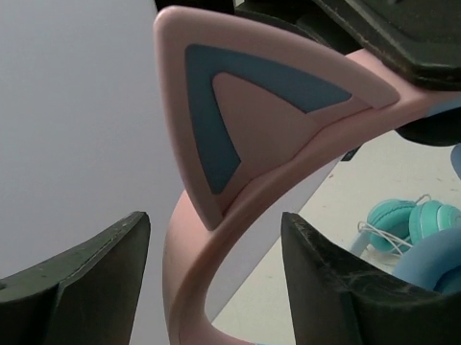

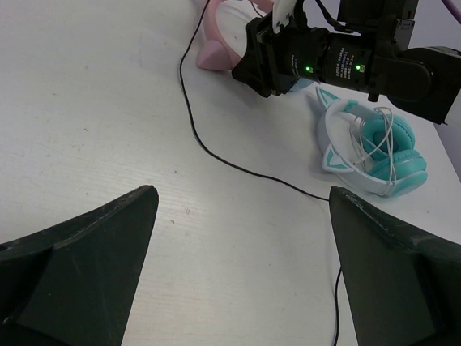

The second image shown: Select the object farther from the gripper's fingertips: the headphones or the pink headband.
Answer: The headphones.
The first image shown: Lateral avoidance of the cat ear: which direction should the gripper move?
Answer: Left.
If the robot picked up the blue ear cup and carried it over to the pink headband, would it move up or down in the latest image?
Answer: Up.
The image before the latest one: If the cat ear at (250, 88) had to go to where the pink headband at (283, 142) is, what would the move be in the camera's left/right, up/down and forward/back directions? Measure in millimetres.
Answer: Right: 8mm, down: 10mm, forward: 10mm.
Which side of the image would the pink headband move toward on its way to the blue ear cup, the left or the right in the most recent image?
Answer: Right.
